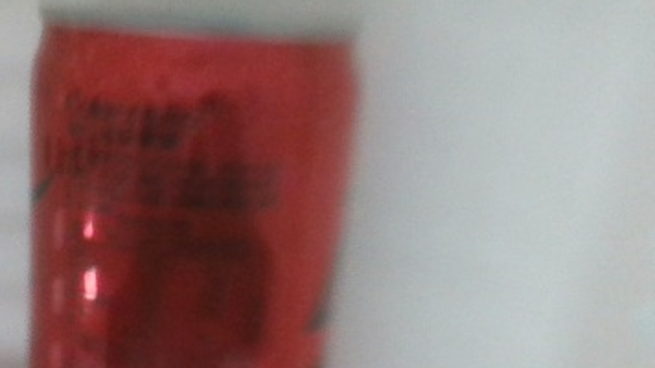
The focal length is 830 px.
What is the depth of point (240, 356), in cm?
16.6
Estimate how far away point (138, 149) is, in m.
0.153
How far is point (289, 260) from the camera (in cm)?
16.7
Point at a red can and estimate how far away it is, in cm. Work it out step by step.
Pixel: (192, 286)
Endpoints: (33, 294), (327, 300)
Size in the image = √((327 - 33)² + (300 - 294)²) = 294 px
Actual size ≈ 6.2 cm
Depth = focal length × actual size / size in the image = 830 × 6.2 / 294 = 17.5 cm
